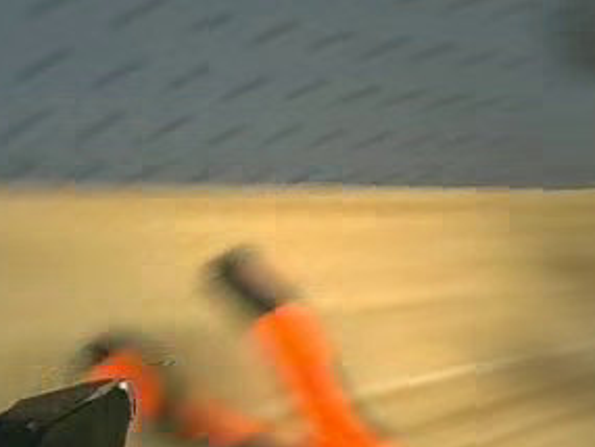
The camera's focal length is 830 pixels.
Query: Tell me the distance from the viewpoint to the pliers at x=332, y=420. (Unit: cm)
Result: 28.6 cm
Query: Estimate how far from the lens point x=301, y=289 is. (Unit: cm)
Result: 34.4 cm
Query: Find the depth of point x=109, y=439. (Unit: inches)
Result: 3.9 in
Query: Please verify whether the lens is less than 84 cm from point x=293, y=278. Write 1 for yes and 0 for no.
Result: 1
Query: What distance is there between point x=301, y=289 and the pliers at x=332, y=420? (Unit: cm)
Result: 7.3 cm
